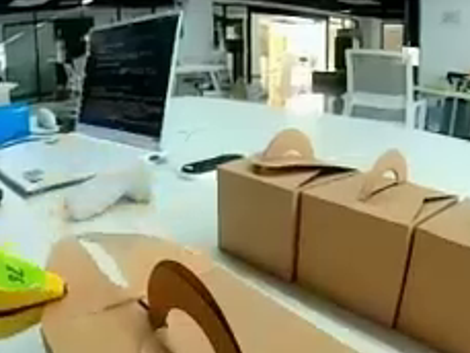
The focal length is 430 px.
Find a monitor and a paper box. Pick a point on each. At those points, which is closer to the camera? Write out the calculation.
Monitor: pixel (130, 54), depth ≈ 77.6 cm
Paper box: pixel (263, 187), depth ≈ 35.3 cm
Depths: 35.3 < 77.6
Answer: paper box
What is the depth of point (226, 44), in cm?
534.8
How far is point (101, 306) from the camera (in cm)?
19.3
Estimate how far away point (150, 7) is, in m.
5.352
